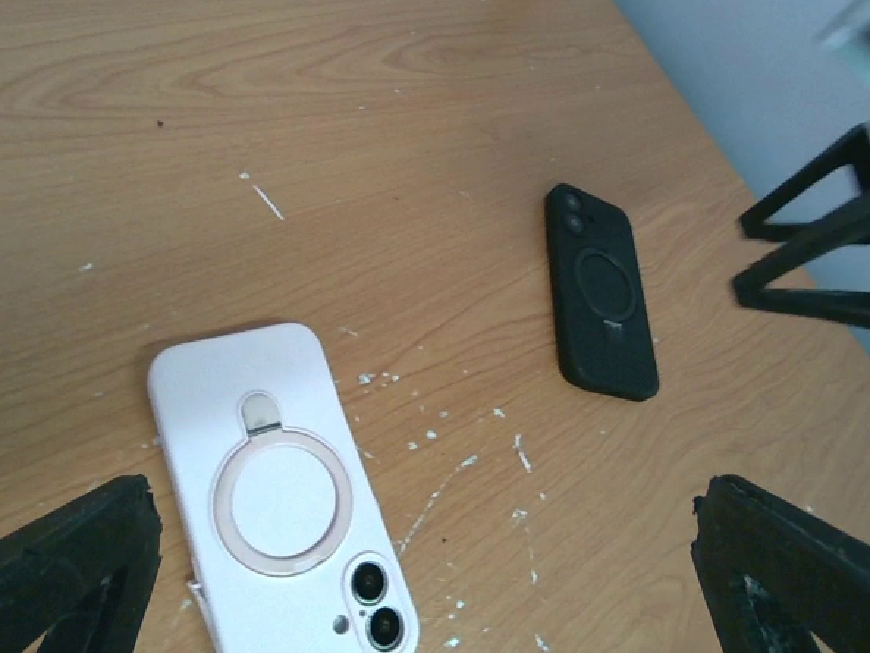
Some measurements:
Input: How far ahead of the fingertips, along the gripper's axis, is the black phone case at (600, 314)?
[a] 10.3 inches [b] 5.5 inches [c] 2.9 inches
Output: [a] 10.3 inches
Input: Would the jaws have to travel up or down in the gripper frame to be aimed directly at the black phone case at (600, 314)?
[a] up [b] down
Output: [b] down
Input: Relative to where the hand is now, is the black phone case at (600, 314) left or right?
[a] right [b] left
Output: [a] right
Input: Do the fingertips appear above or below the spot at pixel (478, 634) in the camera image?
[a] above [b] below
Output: [a] above
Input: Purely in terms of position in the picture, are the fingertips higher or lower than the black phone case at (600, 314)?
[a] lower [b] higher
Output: [a] lower
